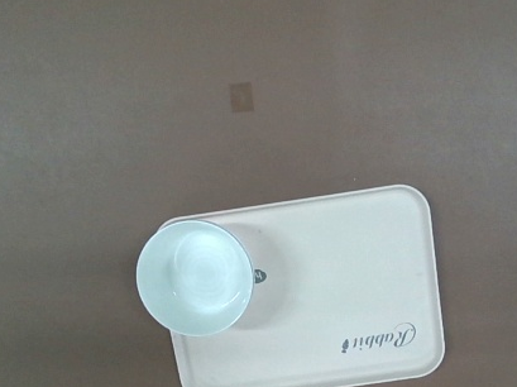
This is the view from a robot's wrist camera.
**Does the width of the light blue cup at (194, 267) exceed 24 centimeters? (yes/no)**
No.

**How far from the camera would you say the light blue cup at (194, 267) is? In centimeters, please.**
About 53.4 centimeters.

